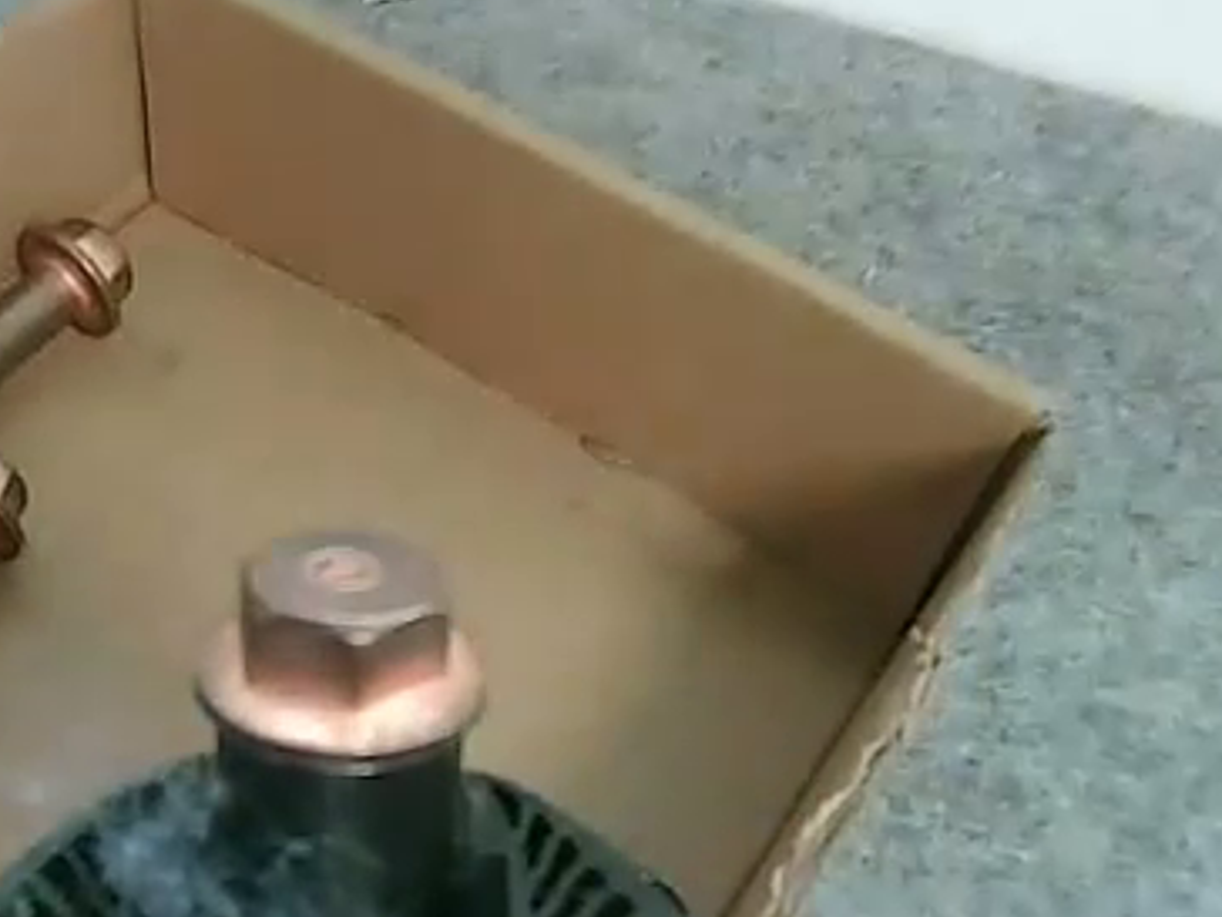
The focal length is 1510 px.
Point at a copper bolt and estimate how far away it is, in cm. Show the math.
Location: (347, 660)
Edges: (340, 535), (340, 757)
Span in pixels = 757 − 535 = 222 px
Physical span ≈ 1.5 cm
Distance = focal length × physical span / span in pixels = 1510 × 1.5 / 222 = 10.2 cm
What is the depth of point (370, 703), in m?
0.10
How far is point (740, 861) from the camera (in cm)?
20.4
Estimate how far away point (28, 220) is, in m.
0.24
